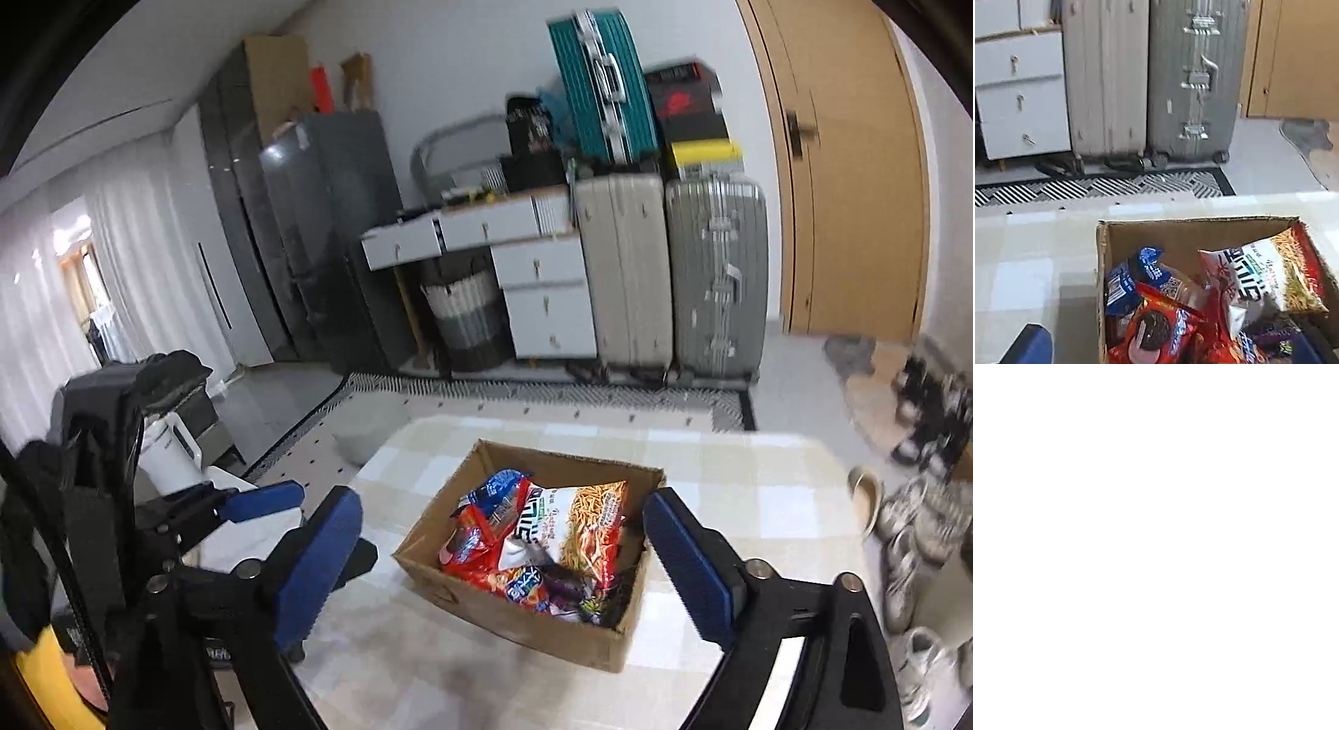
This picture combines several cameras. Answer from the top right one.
The range from the camera to the blue packet at x=1136, y=273 is 37.5 centimeters.
Measured in 3D, the distance from the blue packet at x=1136, y=273 to point x=1204, y=45 is 142.9 centimeters.
The distance separating point x=1281, y=204 and the red cookie packet at x=1153, y=341 is roughly 45.2 centimeters.
For point x=1327, y=62 versus the red cookie packet at x=1153, y=341, closer to the camera is the red cookie packet at x=1153, y=341.
Point x=1316, y=303 is at a depth of 32.4 centimeters.
The depth of point x=1192, y=231 is 41.9 centimeters.
The depth at point x=1175, y=68 is 163.6 centimeters.
